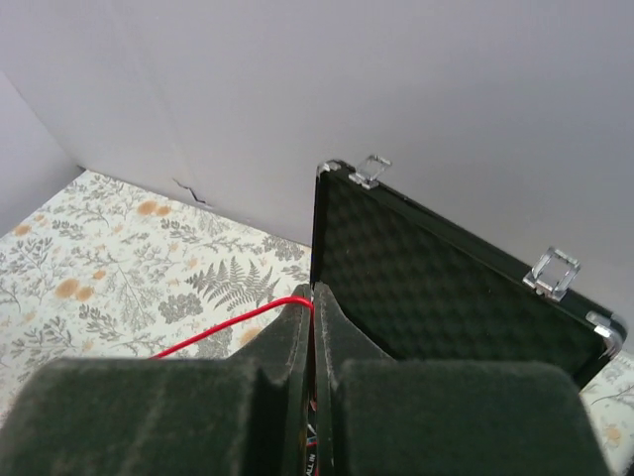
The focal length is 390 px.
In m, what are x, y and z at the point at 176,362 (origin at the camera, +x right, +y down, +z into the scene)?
(-0.012, 0.011, 0.034)

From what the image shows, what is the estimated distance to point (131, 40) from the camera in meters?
0.528

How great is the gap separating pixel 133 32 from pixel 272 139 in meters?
0.233

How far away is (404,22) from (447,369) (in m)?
0.386

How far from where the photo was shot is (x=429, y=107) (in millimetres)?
396

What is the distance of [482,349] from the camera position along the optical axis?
36.5 centimetres

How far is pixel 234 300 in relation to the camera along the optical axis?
598 mm

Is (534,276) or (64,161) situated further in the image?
(64,161)

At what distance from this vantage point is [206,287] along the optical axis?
62.2cm

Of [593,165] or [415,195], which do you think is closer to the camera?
[593,165]

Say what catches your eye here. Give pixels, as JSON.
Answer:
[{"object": "red cable", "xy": [235, 320]}]

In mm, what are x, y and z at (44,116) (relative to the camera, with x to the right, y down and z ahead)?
(-567, -261, 798)

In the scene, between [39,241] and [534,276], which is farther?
[39,241]

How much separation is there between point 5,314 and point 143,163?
0.346m

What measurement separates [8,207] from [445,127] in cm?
88.5

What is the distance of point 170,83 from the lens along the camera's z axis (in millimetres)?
555

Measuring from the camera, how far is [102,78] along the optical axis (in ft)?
2.030

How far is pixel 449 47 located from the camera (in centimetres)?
34.6
